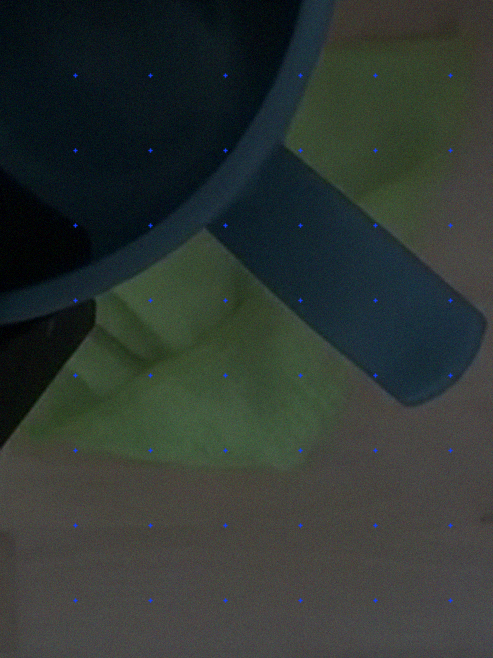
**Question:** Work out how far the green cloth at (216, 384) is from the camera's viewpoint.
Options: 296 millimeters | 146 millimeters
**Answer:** 296 millimeters

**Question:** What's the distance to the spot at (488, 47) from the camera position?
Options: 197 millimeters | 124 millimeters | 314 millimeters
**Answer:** 314 millimeters

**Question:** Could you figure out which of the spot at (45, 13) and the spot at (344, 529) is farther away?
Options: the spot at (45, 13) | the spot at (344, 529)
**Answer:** the spot at (344, 529)

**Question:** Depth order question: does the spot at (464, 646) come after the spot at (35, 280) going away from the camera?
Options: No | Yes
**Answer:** Yes

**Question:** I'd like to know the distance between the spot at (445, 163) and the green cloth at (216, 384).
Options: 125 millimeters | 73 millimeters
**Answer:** 125 millimeters

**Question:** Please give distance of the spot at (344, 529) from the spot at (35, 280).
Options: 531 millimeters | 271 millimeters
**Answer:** 271 millimeters

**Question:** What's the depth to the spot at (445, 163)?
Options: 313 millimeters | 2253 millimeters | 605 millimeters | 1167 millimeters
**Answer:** 313 millimeters

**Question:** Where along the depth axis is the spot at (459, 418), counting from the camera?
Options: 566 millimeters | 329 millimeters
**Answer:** 329 millimeters

